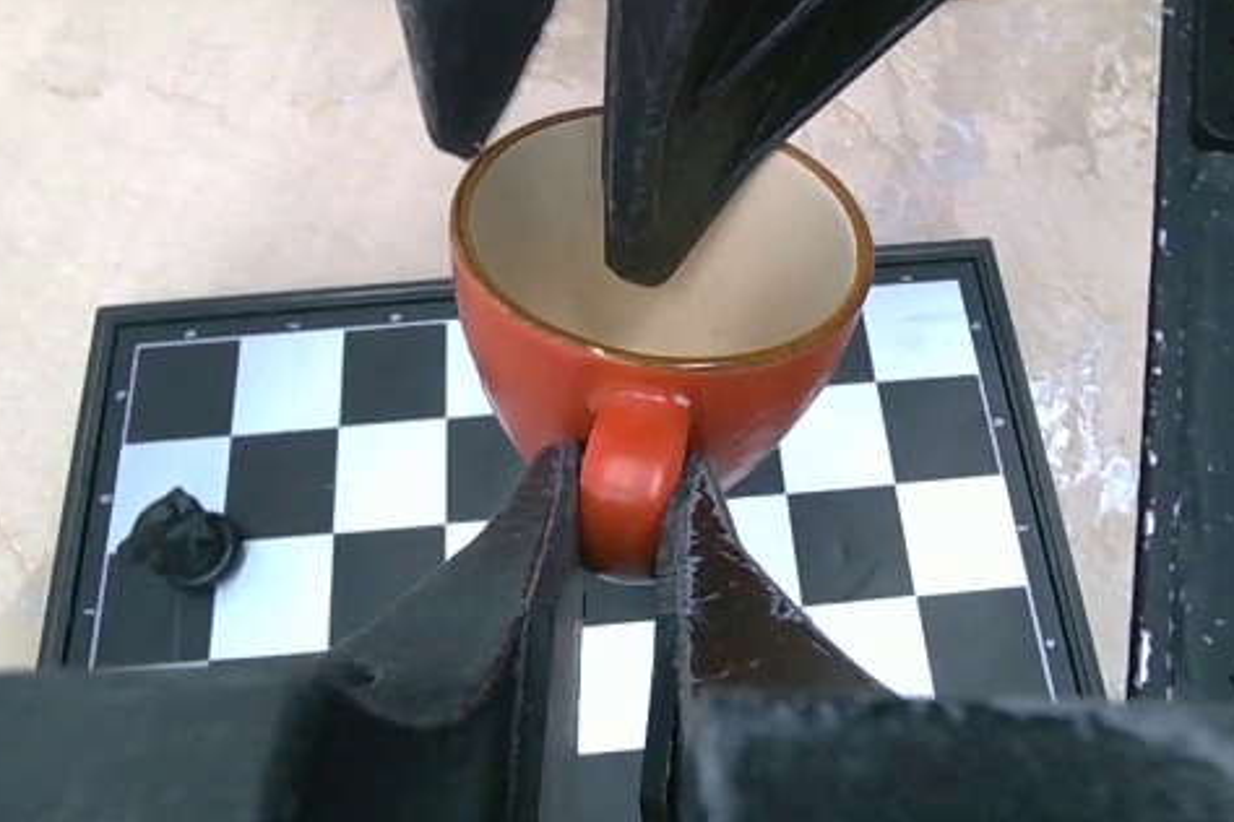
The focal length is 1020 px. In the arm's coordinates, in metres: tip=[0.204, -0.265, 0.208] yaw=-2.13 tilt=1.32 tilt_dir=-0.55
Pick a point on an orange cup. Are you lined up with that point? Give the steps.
Orange cup: pixel (704, 362)
Where the gripper would land, going straight down: (627, 480)
Offset right in the picture ≈ 0.011 m
Offset up in the picture ≈ 0.011 m
Picture right, in the arm's axes = (cos(yaw), sin(yaw)) = (cos(-2.13), sin(-2.13)) = (-0.531, -0.848)
Picture up, in the arm's axes = (-sin(yaw), cos(yaw)) = (0.848, -0.531)
Move = offset right × picture right + offset up × picture up = 0.011 × (-0.531, -0.848) + 0.011 × (0.848, -0.531) = (0.003, -0.015) m
Target = tip + move = (0.204, -0.265) + (0.003, -0.015) = (0.207, -0.280) m
Distance to move = √(0.003² + (-0.015)²) = 0.015 m
Lined up (within 0.02 m)? 0.015 < 0.02, so yes
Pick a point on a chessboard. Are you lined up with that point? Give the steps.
Chessboard: pixel (321, 420)
Where the gripper would land, going straight down: (627, 480)
Offset right in the picture ≈ -0.116 m
Offset up in the picture ≈ 0.076 m
Picture right, in the arm's axes = (cos(yaw), sin(yaw)) = (cos(-2.13), sin(-2.13)) = (-0.531, -0.848)
Picture up, in the arm's axes = (-sin(yaw), cos(yaw)) = (0.848, -0.531)
Move = offset right × picture right + offset up × picture up = -0.116 × (-0.531, -0.848) + 0.076 × (0.848, -0.531) = (0.126, 0.058) m
Target = tip + move = (0.204, -0.265) + (0.126, 0.058) = (0.330, -0.207) m
Distance to move = √(0.126² + 0.058²) = 0.139 m
Lined up (within 0.02 m)? 0.139 ≥ 0.02, so no
